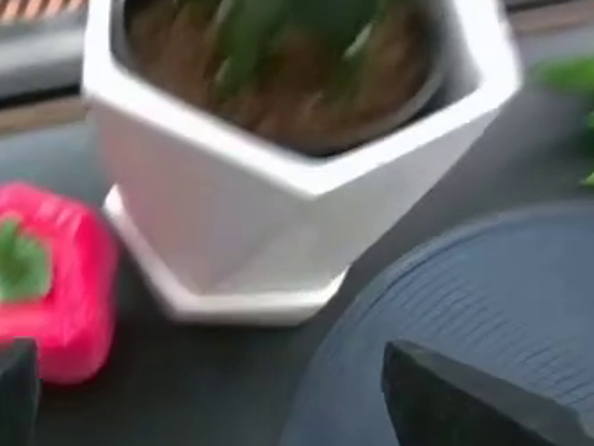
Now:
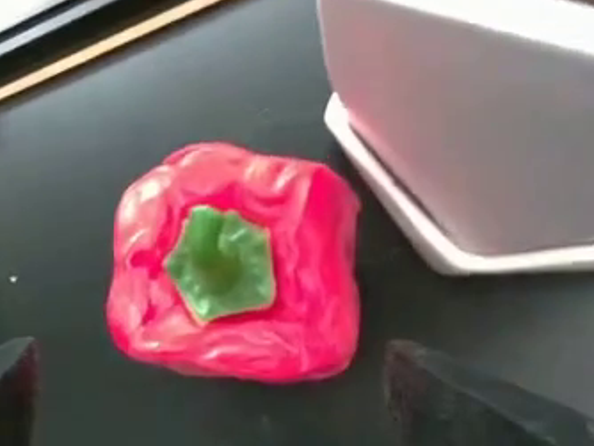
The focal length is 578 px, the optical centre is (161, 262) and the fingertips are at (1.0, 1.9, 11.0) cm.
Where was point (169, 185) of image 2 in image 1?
out of view
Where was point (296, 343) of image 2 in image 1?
[60, 323]
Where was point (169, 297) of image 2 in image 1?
out of view
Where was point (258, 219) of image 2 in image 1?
[45, 237]
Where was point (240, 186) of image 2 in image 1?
[35, 214]
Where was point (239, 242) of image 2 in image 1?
[30, 250]
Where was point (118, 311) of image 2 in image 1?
out of view
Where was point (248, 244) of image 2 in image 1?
[36, 252]
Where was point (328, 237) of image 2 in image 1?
[88, 257]
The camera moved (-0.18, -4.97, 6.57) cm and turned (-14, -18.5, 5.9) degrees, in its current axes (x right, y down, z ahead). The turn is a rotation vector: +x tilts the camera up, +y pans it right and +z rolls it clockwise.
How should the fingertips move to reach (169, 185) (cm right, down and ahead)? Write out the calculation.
Match in image 1: out of view, so can't triangulate
Estimated depth ≈ 14.9 cm
Right of the camera = (x − centre x) × depth / focal length = (169 − 161) × 14.9 / 578 = 0.2 cm
Down from the camera = (y − centre y) × depth / focal length = (185 − 262) × 14.9 / 578 = -2.0 cm
From the fingertips = (right, down, depth) − fingertips = (0.2, -2.0, 14.9) − (1.0, 1.9, 11.0) = (-0.8, -3.9, 3.9) cm
If I closed now, would that point be between the fingertips? no
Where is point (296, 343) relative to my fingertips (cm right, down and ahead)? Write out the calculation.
Match in image 1: (60, 323)
Lens distortion: small
Without the rotation = (60, 323) rotated by (14, 18.5, -5.9) degrees = (248, 180)
Shift in y = 180 − 343 = -163 px
Pixels from centre = 180 − 262 = -82 px
Depth = (focal length × move down − pixels from centre × move ahead) / shift = (578 × (-4.97) − (-82) × 6.57) / (-163) = (-2872.66 − (-538.74)) / (-163) = -2333.92 / (-163) = 14.3 cm
Right of the camera = (x − centre x) × depth / focal length = (296 − 161) × 14.3 / 578 = 3.3 cm
Down from the camera = (y − centre y) × depth / focal length = (343 − 262) × 14.3 / 578 = 2.0 cm
From the fingertips = (right, down, depth) − fingertips = (3.3, 2.0, 14.3) − (1.0, 1.9, 11.0) = (2.3, 0.1, 3.3) cm
If I closed now, would that point be between the fingertips? no
